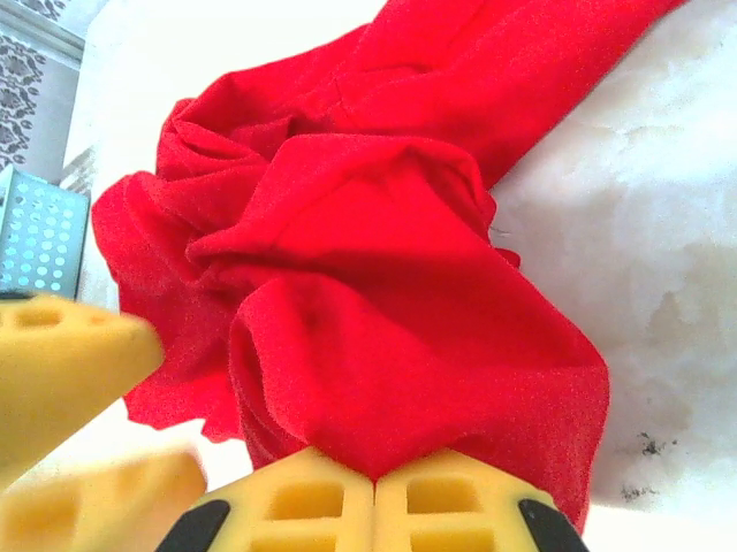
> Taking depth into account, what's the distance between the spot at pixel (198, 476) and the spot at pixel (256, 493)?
31 mm
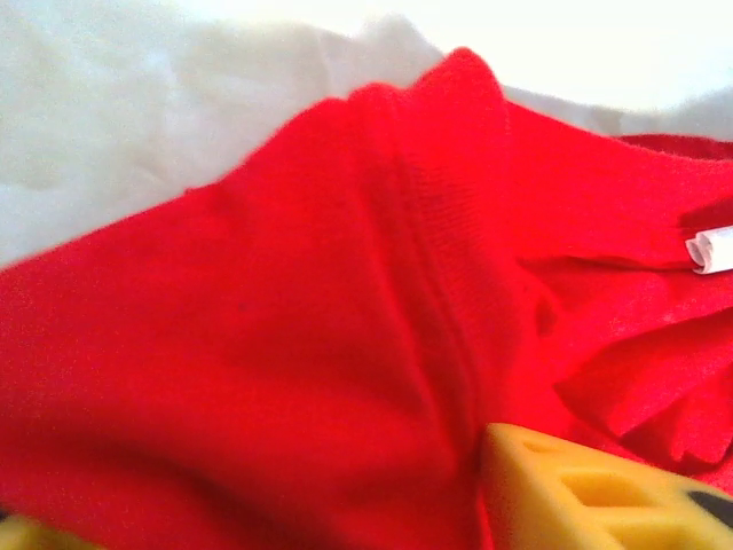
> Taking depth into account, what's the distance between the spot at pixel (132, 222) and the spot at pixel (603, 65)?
130 mm
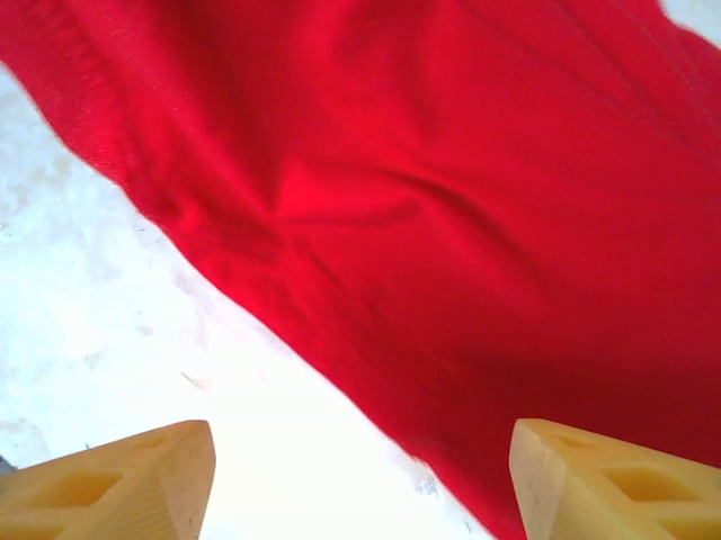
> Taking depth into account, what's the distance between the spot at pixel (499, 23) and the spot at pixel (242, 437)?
201 mm
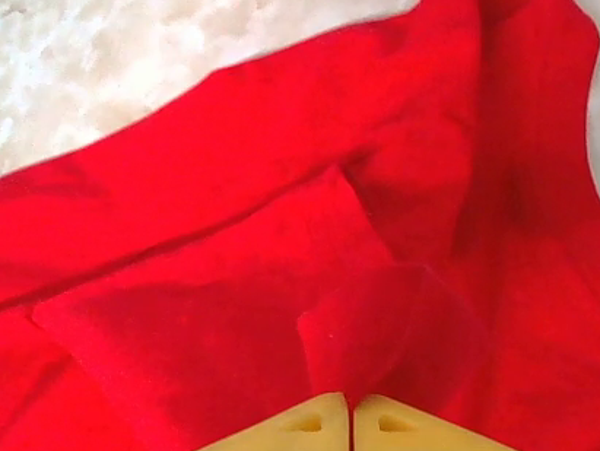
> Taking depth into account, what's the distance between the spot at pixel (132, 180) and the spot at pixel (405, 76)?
158 mm
